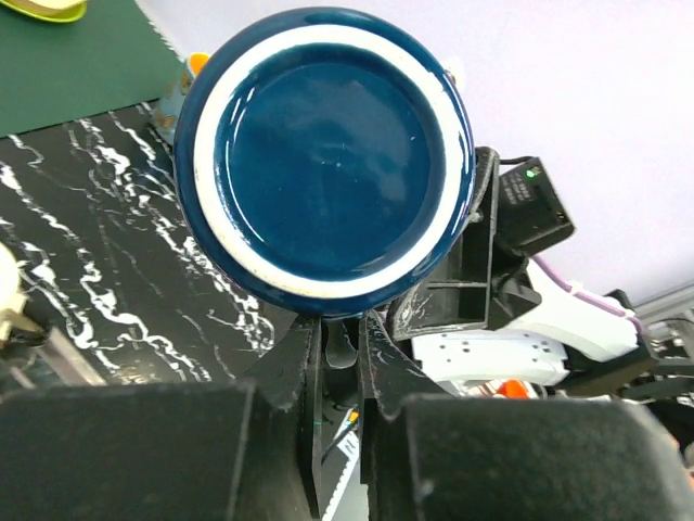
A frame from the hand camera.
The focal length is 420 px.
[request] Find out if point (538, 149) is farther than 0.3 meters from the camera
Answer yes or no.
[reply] Yes.
